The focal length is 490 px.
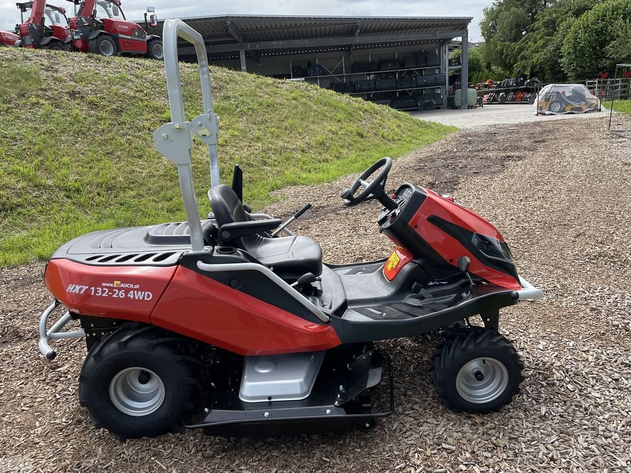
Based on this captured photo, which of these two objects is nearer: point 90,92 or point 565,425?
point 565,425

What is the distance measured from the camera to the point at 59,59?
11581 mm

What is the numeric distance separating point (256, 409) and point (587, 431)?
66.2 inches

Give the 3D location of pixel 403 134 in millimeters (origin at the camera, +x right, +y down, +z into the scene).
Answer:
(2743, -3202, 15319)

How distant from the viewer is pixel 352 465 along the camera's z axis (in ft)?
7.69

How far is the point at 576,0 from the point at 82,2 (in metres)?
39.5

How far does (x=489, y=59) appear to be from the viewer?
154ft

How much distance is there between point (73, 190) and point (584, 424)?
290 inches

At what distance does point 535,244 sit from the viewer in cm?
522

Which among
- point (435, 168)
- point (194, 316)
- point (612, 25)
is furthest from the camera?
point (612, 25)

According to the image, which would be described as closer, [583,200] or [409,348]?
[409,348]

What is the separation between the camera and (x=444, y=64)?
32.7 metres

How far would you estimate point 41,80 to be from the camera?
1023cm

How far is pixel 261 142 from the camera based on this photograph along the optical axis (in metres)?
11.0

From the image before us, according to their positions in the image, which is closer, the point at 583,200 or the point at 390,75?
the point at 583,200

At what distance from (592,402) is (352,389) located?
4.51 feet

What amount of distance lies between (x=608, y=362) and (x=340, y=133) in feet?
35.0

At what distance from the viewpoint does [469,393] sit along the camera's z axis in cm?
264

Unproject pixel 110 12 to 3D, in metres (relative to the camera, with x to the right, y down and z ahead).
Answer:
(-6.49, -7.09, 15.31)

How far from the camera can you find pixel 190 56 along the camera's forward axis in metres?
26.5

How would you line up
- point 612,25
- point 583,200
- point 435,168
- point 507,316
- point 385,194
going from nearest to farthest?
point 385,194 → point 507,316 → point 583,200 → point 435,168 → point 612,25

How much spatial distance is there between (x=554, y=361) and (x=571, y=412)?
1.61ft

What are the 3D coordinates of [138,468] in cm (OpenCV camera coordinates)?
(-88, 115, 238)
